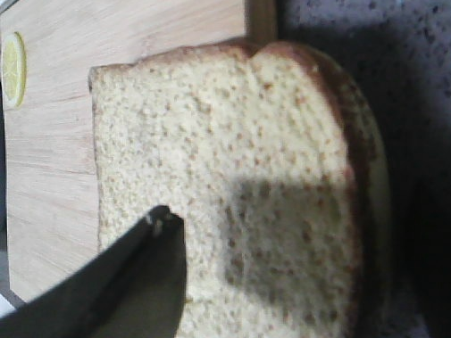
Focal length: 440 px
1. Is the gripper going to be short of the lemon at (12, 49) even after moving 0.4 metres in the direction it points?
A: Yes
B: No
B
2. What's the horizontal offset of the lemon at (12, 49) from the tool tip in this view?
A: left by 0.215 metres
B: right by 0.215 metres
A
